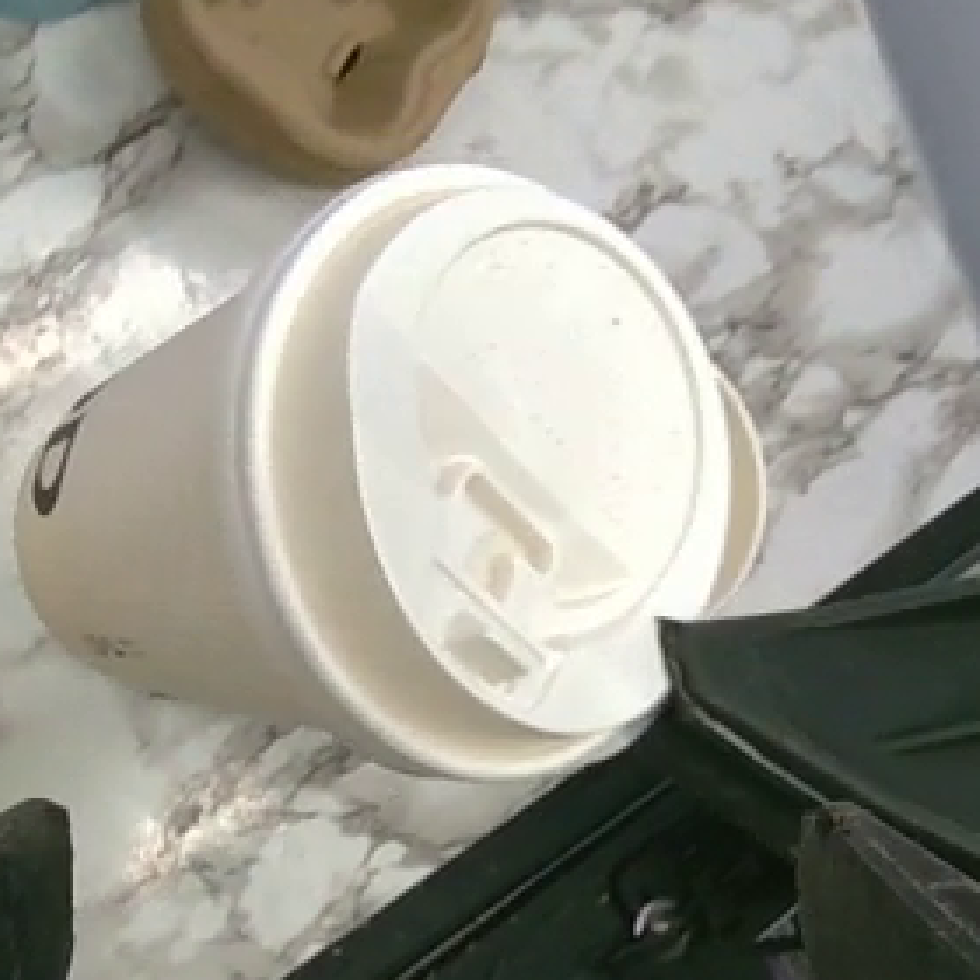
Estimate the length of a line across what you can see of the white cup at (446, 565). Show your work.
Actual size: about 8.0 cm
Edge pixels: (234, 299), (596, 753)
Size in the image = sqrt((596 - 234)^2 + (753 - 299)^2) = 581 px
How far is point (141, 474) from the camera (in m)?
0.21
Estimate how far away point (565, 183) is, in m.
0.60
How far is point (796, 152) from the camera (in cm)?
67.1
